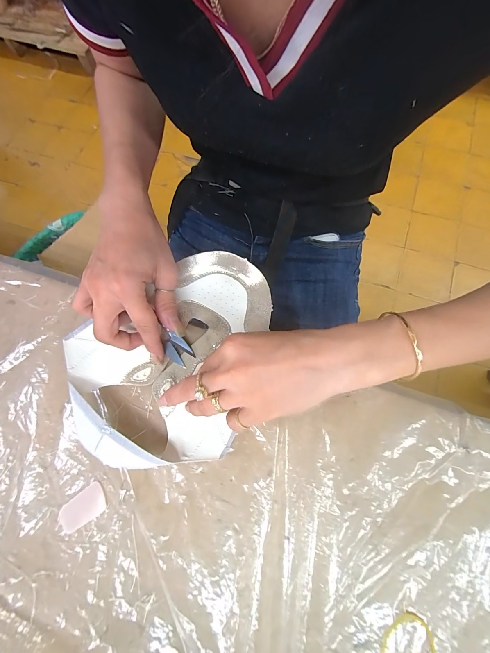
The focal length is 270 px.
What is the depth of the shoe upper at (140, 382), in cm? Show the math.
Edges: (196, 254), (196, 462)
Physical size: about 20.1 cm
Size in pixels = 462 - 254 = 208 px
Distance from the camera = focal length * physical size / size in pixels = 270 * 20.1 / 208 = 26.1 cm
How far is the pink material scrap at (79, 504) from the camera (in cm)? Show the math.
Edges: (61, 527), (104, 492)
Physical size: about 4.8 cm
Size in pixels = sqrt((104 - 61)^2 + (527 - 492)^2) = 55 px
Distance from the camera = focal length * physical size / size in pixels = 270 * 4.8 / 55 = 23.6 cm
